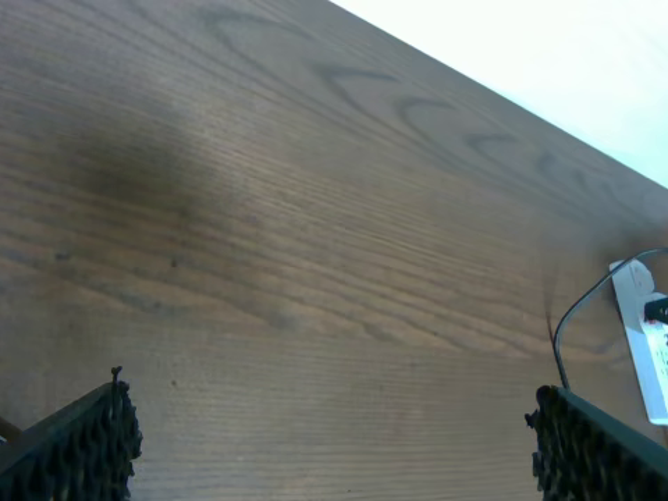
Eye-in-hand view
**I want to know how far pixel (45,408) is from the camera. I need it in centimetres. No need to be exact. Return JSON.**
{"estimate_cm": 23}

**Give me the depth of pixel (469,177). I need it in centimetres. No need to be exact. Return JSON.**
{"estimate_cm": 50}

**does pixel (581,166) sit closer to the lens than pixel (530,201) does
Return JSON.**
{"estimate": false}

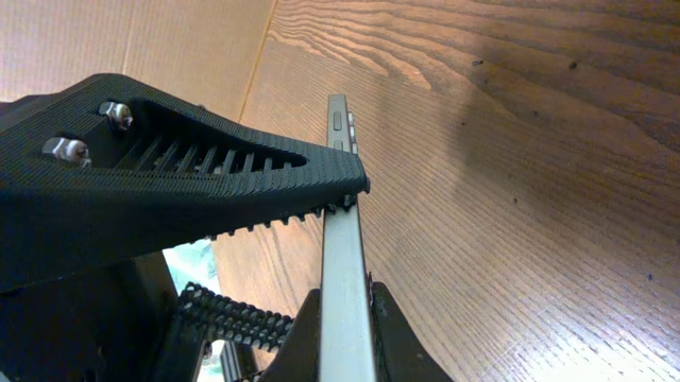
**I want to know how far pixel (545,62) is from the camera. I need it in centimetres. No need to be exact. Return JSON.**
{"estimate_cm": 18}

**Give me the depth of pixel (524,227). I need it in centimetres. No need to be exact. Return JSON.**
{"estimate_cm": 18}

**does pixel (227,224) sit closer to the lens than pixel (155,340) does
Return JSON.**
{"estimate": true}

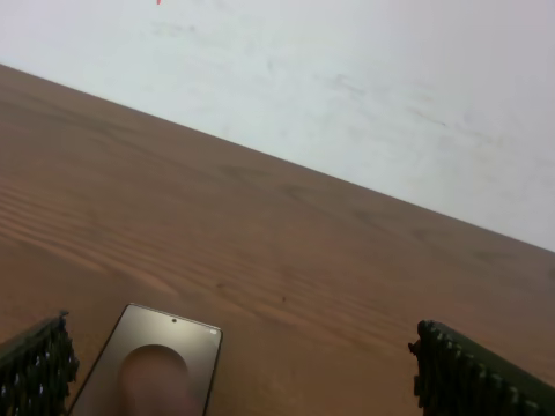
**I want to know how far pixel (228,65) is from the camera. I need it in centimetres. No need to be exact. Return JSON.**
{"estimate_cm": 56}

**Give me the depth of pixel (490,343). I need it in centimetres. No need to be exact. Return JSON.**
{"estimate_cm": 41}

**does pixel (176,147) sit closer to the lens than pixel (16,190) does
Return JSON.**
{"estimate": false}

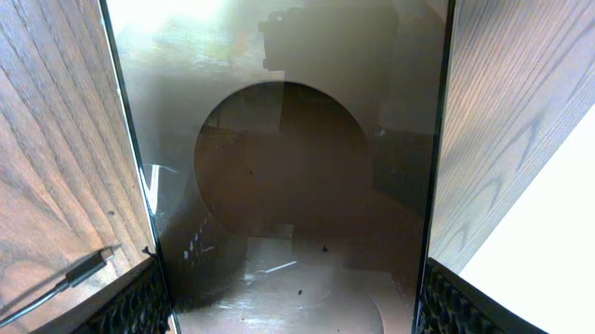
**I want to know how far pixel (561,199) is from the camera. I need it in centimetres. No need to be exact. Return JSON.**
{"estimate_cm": 42}

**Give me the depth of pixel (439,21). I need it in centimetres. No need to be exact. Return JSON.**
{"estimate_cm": 7}

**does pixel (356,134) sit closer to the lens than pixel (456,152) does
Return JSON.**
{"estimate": true}

